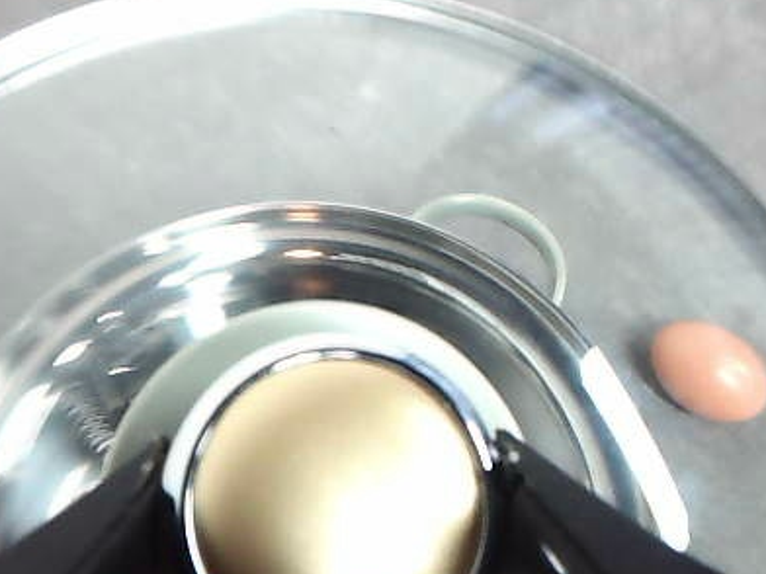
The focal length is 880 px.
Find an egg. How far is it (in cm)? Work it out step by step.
Position in the image: (712, 371)
Opposite edges: (710, 323), (710, 418)
Size in pixels = 418 - 323 = 95 px
Physical size ~ 4.8 cm
Distance from the camera = focal length * physical size / size in pixels = 880 * 4.8 / 95 = 44.5 cm
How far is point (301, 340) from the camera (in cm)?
11.8
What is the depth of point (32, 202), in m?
0.521
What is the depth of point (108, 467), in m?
0.140
